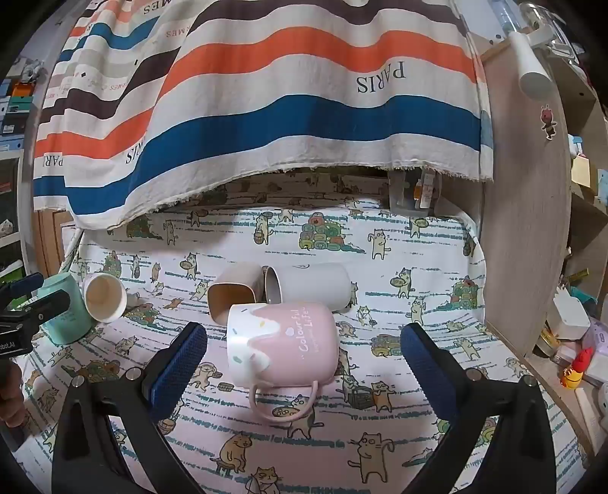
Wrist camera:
Which sits further from the lens, the pink mug at (288,342) or the surface at (162,189)? -> The surface at (162,189).
Which sits further from the lens, the surface at (260,125) or the surface at (313,358)? -> The surface at (260,125).
Which sits further from the lens, the surface at (451,142) or the surface at (409,316)? -> The surface at (409,316).
Estimate the camera's range to the surface at (227,280). -> 12.0 inches.
Estimate the true distance between the pink mug at (288,342) and the surface at (230,145). -> 11.9 inches.
Let me know the depth of the surface at (230,145). -> 12.8 inches.
